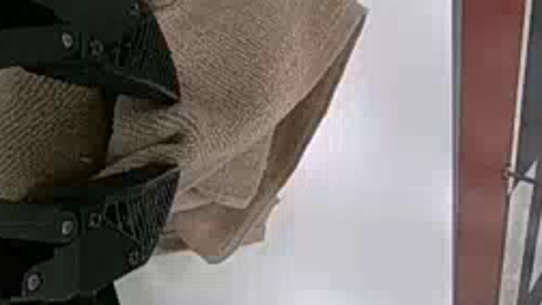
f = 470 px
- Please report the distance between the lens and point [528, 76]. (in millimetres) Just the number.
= 3076
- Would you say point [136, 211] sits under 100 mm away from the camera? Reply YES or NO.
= NO
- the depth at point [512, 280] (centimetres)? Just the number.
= 429.7
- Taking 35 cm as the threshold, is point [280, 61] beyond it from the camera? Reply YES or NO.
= NO
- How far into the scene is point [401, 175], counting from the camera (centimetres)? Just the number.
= 54.5
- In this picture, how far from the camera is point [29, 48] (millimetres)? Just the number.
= 137
